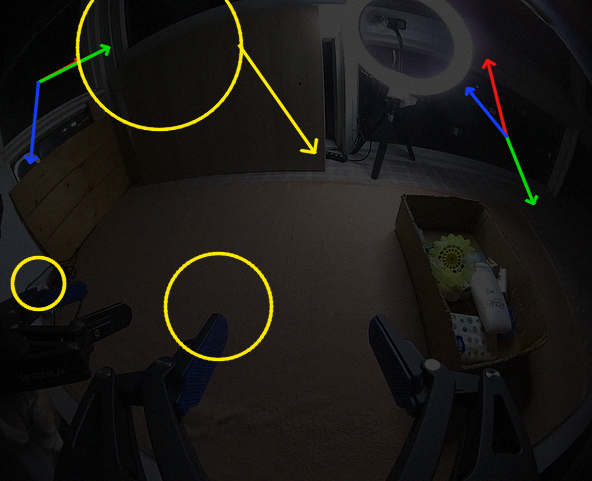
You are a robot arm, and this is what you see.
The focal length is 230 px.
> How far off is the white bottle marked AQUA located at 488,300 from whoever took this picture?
Approx. 189 millimetres.
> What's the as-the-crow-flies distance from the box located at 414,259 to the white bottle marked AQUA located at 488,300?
Approx. 111 millimetres.
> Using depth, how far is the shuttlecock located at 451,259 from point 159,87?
Approx. 703 millimetres.
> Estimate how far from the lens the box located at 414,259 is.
Approx. 264 millimetres.
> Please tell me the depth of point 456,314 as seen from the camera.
Approx. 203 millimetres.
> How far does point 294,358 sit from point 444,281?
Approx. 198 millimetres.
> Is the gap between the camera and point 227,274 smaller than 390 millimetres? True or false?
True.
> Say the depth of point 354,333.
Approx. 241 millimetres.
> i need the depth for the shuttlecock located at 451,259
Approx. 241 millimetres.
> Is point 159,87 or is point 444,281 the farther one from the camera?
Point 159,87.
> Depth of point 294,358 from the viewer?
Approx. 228 millimetres.
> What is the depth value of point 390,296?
Approx. 267 millimetres.
